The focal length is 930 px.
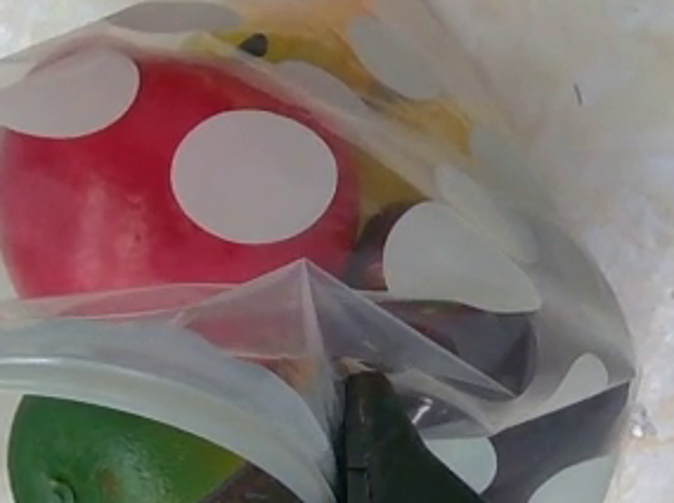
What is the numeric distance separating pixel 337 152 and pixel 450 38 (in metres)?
0.139

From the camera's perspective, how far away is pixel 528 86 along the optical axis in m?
0.311

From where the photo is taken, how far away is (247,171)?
172 mm

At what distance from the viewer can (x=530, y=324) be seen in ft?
0.640

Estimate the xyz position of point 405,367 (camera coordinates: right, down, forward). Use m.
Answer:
(0.012, 0.020, 0.162)

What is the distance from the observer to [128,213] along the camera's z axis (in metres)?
0.167

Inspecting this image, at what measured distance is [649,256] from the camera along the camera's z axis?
31.5 cm

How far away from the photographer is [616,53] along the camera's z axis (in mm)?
306

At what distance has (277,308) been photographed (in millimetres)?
148

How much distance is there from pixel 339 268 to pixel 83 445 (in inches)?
2.95

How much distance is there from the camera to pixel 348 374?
5.38 inches

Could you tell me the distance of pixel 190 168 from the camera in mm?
170

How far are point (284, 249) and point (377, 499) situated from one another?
82 mm

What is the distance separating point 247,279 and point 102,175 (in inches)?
1.30

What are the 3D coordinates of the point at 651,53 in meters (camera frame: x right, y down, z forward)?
(0.105, -0.066, 0.305)

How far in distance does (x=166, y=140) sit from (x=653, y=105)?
195mm

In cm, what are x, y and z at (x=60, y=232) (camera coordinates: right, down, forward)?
(-4.9, -0.3, 16.8)

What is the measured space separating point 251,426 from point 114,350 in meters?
0.022
